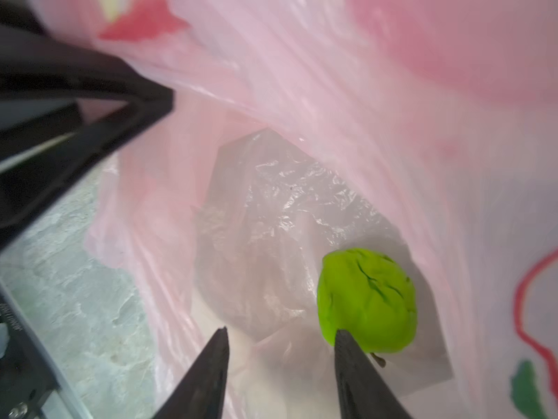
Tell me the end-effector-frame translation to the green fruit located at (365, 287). 5.3 cm to the right, 3.0 cm down and 6.1 cm forward
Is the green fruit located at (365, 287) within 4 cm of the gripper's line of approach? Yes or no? no
